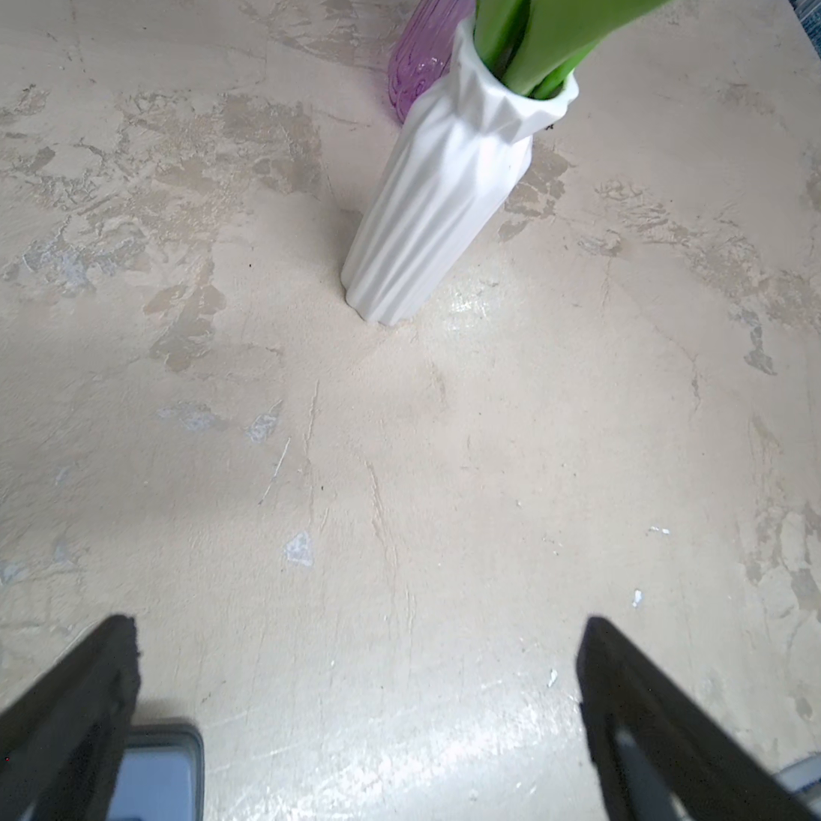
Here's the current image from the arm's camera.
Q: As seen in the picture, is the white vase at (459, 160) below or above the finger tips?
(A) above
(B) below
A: A
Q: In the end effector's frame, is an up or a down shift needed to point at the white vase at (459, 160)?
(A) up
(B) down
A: A
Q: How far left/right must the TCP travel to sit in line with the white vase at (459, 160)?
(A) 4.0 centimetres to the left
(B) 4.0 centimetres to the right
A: B
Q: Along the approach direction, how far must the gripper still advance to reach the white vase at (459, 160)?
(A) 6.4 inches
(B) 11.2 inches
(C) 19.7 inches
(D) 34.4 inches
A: A
